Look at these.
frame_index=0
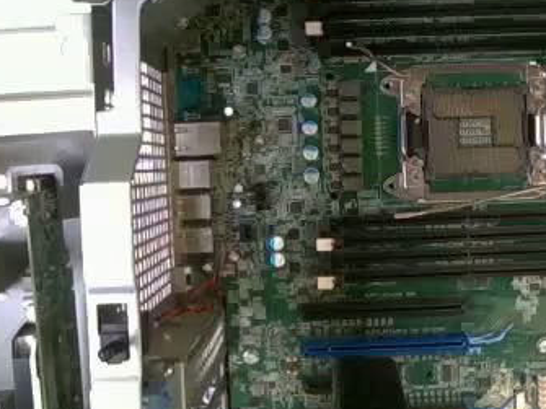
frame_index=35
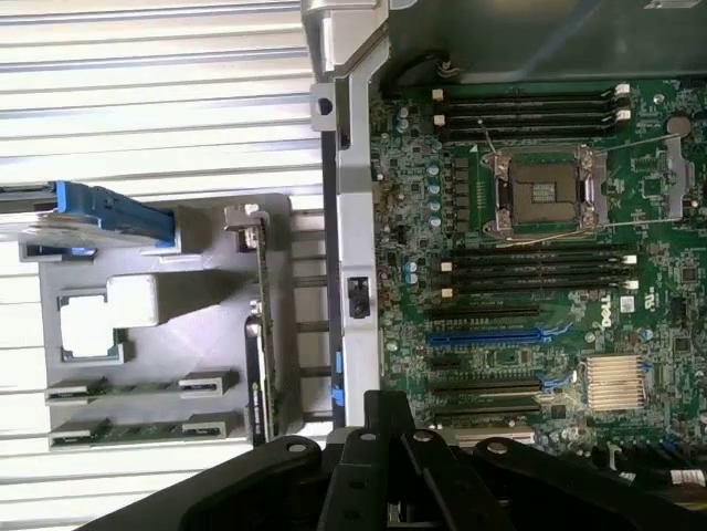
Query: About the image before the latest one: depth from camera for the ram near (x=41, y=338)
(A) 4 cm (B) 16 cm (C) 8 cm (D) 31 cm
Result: (D)
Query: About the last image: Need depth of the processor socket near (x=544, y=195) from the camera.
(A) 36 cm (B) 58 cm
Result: (A)
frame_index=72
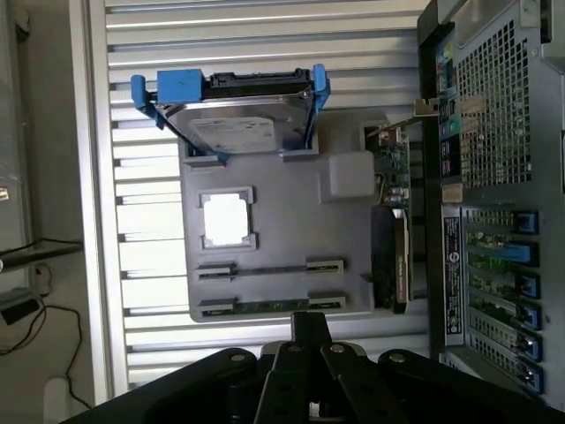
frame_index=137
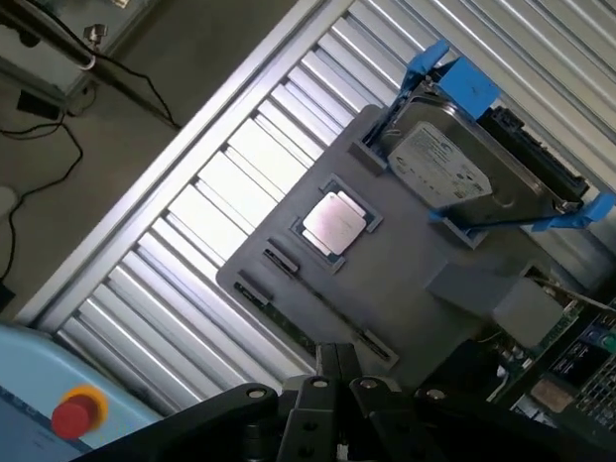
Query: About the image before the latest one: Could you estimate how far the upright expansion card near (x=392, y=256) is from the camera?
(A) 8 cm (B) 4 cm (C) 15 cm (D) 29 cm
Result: (D)
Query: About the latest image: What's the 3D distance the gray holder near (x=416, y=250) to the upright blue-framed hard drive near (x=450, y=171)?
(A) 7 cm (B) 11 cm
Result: (B)
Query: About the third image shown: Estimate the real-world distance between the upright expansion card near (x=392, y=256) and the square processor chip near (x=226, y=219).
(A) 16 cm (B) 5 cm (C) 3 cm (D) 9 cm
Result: (A)
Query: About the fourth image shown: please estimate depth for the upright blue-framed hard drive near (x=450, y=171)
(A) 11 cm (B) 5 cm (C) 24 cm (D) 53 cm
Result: (C)
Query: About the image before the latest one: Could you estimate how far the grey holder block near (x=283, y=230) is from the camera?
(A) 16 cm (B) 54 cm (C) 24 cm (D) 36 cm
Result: (D)
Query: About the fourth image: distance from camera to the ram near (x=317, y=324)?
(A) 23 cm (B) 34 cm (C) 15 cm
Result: (B)
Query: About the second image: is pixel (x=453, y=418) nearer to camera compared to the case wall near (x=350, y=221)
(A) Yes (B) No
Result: (B)
